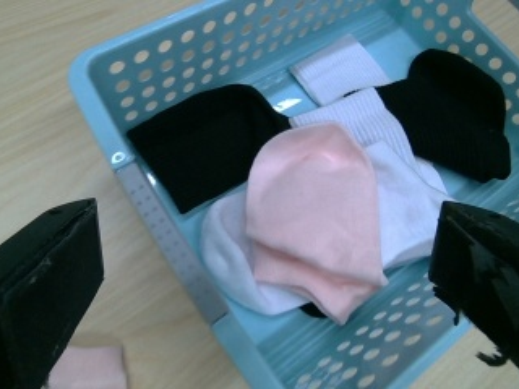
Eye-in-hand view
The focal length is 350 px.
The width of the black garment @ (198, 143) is nine centimetres.
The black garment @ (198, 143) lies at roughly twenty-five centimetres from the camera.
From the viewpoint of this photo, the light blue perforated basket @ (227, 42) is twenty-three centimetres away.
